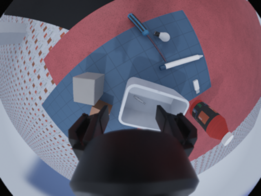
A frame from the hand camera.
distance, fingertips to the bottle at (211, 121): 0.19 m
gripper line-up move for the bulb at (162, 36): right 0.06 m, up 0.13 m
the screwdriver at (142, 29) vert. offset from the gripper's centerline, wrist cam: up 0.14 m
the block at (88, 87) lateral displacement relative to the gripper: left 0.08 m
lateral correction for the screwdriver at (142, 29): right 0.02 m
